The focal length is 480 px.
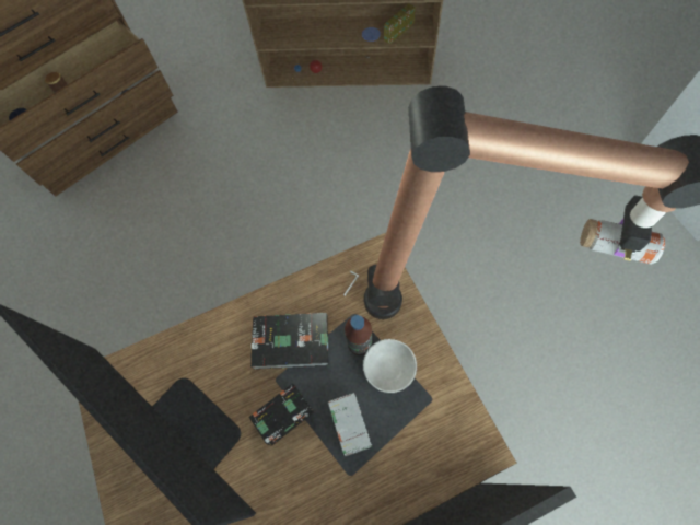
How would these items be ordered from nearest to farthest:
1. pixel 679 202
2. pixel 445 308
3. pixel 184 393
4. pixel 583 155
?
pixel 583 155, pixel 679 202, pixel 184 393, pixel 445 308

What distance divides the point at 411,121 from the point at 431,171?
2.79 inches

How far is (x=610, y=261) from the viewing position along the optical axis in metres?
2.011

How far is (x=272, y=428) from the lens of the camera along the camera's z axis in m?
1.069

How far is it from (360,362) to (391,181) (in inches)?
48.26

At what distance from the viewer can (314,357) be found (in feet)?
3.841

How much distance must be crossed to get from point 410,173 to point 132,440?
59.4 centimetres

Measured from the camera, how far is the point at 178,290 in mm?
2047

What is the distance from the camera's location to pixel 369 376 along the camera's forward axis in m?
1.145

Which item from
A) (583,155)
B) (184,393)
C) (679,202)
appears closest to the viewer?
(583,155)

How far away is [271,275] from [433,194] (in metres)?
1.407

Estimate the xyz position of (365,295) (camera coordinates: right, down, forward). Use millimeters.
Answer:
(41, 86, 1226)

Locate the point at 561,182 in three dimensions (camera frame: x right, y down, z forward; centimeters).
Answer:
(96.9, -36.8, 218.3)

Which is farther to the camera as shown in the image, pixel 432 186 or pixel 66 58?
pixel 66 58

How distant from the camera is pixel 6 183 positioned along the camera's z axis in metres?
2.323

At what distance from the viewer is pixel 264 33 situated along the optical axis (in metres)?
2.325

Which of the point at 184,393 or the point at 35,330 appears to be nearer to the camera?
the point at 35,330

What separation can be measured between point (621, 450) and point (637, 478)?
0.322 ft

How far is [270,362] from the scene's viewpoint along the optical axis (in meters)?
1.170

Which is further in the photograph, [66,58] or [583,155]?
[66,58]

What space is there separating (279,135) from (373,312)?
4.745ft

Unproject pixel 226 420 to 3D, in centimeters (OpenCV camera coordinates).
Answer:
(-29.4, 37.7, 113.8)

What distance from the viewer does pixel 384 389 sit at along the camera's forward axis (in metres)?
1.128
